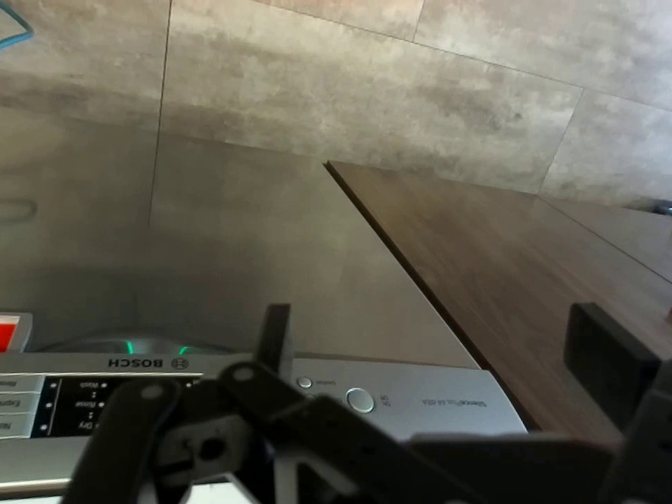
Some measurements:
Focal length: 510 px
- closer to camera: the black display at (70, 410) or the dishwasher at (276, 272)?
Options: the black display | the dishwasher
- the black display
- I'm checking: the point at (2, 204) further than 110 cm from the camera?
Options: No | Yes
- No
- What's the depth to the point at (176, 236)?
Options: 29.2 cm | 54.7 cm
- 54.7 cm
- Of the two, the BOSCH lettering at (134, 364) and the point at (589, 53), which one is farther back?
Options: the BOSCH lettering at (134, 364) | the point at (589, 53)
- the point at (589, 53)
- Camera-to-point at (199, 134) range?
Options: 677.3 cm | 187.2 cm | 356.1 cm | 98.4 cm
- 98.4 cm
